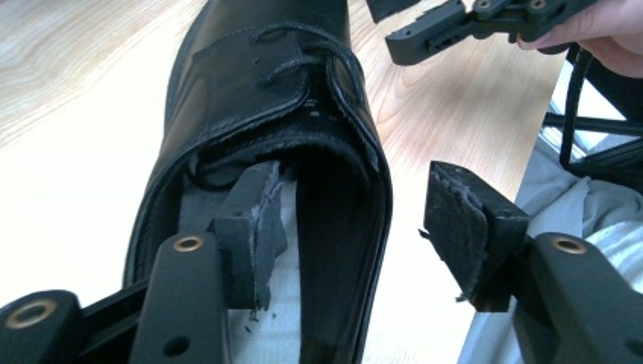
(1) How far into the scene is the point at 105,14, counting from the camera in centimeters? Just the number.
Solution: 19.7
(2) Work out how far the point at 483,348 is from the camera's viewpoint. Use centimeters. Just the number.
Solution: 21.8
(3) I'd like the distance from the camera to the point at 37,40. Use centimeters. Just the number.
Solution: 18.1
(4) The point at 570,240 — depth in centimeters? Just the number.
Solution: 7.0
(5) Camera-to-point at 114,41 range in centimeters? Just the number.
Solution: 19.4
